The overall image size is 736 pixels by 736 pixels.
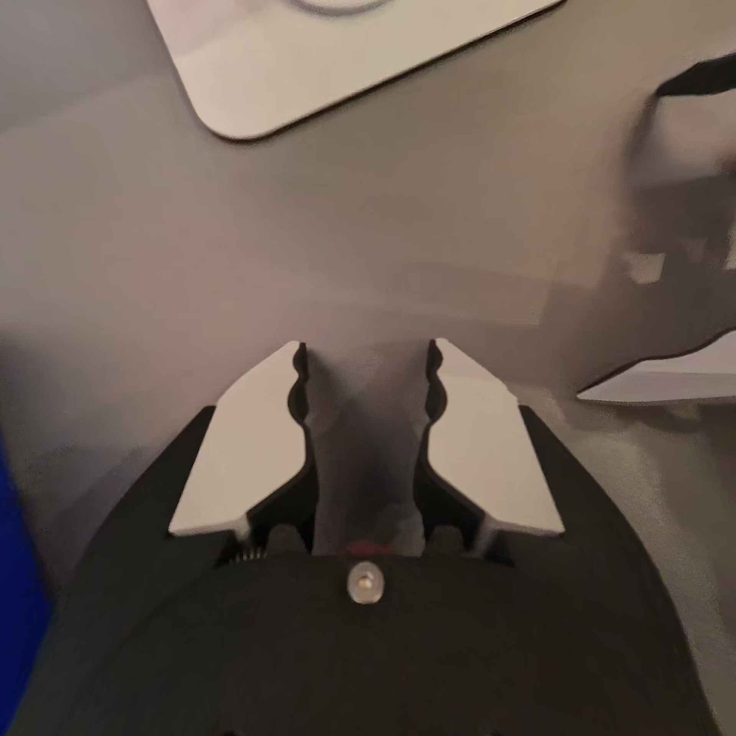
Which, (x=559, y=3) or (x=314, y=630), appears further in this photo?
(x=559, y=3)

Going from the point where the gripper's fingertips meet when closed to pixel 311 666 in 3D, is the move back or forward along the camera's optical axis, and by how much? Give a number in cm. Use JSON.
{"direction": "back", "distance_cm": 10.2}

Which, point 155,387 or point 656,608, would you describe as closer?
point 656,608

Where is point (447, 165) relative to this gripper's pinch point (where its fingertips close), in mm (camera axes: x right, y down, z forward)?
(41, -94, 16)

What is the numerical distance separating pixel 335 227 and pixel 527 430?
0.425 ft

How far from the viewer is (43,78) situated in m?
0.178

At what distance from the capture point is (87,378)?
0.150 metres

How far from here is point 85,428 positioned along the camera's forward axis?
146mm

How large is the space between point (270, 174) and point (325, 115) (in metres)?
0.045

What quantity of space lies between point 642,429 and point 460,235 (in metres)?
0.121

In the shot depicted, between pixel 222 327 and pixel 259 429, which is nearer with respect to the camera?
pixel 259 429

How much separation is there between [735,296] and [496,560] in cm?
17.9

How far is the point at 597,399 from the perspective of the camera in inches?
5.13

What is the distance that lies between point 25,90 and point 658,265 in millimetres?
354

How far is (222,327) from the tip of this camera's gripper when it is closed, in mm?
72

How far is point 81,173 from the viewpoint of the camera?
16.8cm

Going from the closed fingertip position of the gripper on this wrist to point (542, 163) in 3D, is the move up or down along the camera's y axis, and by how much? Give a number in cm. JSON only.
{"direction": "up", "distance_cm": 9.3}

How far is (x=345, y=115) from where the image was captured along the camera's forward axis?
16.6 centimetres

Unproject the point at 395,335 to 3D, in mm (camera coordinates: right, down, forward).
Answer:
(13, -16, 147)

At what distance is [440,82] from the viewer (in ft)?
0.544

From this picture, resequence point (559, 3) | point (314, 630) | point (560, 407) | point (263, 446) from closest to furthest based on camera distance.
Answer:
point (314, 630)
point (263, 446)
point (560, 407)
point (559, 3)

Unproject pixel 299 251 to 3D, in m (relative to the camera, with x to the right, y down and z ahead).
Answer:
(-0.035, -0.059, 0.156)

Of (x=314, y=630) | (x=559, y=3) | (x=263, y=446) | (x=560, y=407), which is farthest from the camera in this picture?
(x=559, y=3)

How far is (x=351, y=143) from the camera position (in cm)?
16.3

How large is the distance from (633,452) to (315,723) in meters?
0.157

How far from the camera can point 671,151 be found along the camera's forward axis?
0.153 metres

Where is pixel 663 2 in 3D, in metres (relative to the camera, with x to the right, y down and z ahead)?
(0.158, -0.196, 0.165)
